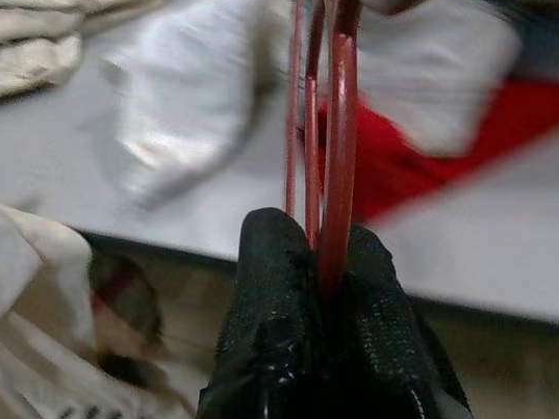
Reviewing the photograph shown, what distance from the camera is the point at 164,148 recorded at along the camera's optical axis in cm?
27.6

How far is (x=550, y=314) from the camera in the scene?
174 mm

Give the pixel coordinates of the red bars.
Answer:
(329,132)

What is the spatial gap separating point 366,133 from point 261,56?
121 mm

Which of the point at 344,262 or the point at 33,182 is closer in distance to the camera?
the point at 344,262

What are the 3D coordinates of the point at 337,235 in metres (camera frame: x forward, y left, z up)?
(0.066, -0.009, -0.004)

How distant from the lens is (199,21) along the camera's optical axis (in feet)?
0.884

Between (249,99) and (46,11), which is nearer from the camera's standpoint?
(249,99)

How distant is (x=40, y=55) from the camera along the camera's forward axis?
45.5cm

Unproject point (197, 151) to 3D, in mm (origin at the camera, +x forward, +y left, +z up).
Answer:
(276, 54, 38)

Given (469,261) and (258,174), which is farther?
(258,174)

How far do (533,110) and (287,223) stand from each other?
9.17 inches

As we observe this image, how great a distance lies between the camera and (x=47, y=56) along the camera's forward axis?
459 millimetres

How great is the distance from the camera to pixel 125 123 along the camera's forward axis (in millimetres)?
289

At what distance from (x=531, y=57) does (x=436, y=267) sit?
15.0cm

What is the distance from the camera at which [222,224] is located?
0.244 m

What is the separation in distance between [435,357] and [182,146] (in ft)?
0.795

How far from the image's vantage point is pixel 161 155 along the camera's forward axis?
0.272 metres
